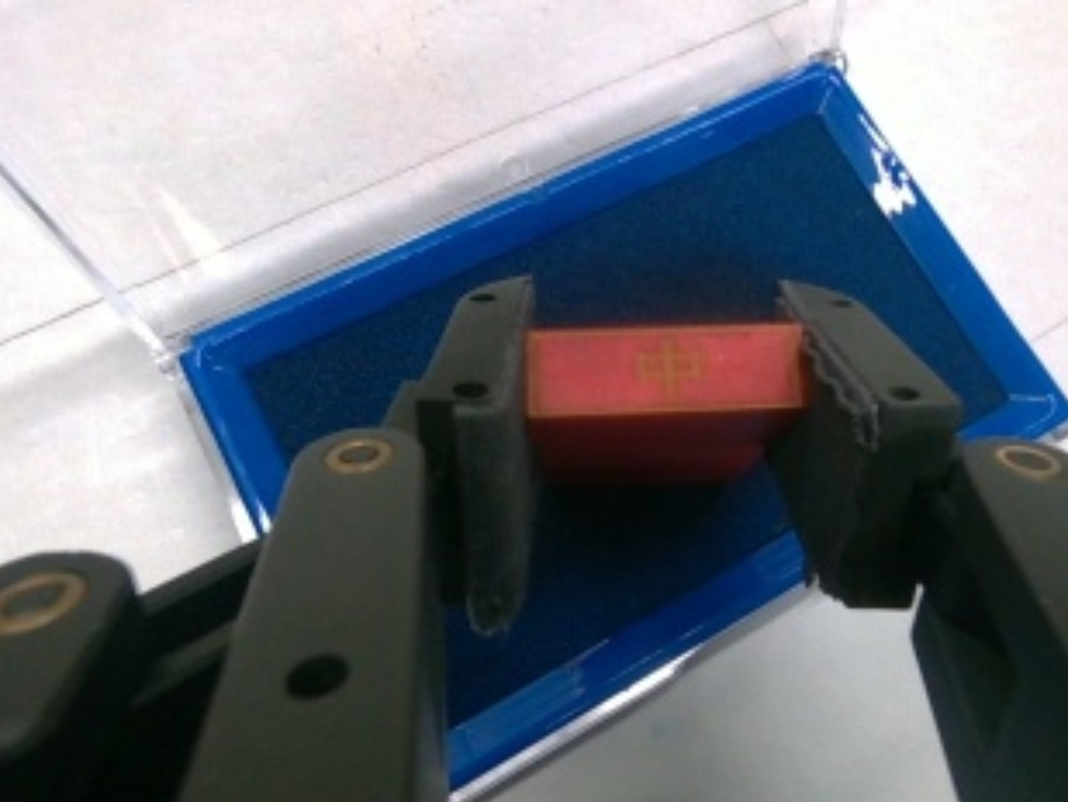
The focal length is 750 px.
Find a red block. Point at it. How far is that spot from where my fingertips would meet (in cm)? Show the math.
Where the fingertips would meet: pixel (634, 382), depth ≈ 10.8 cm
Red block: pixel (665, 399), depth ≈ 8.2 cm
Ahead = object depth - fingertip depth = 8.2 - 10.8 = -2.6 cm
Right of the fingertips ≈ 0.2 cm
Down from the fingertips ≈ 0.3 cm
Total distance = √(ahead² + right² + down²) = √((-2.6)² + 0.2² + 0.3²) = 2.6 cm
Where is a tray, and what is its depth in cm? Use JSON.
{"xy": [972, 371], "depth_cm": 13.4}
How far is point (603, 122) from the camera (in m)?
0.158
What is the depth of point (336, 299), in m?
0.126
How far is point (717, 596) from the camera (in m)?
0.120
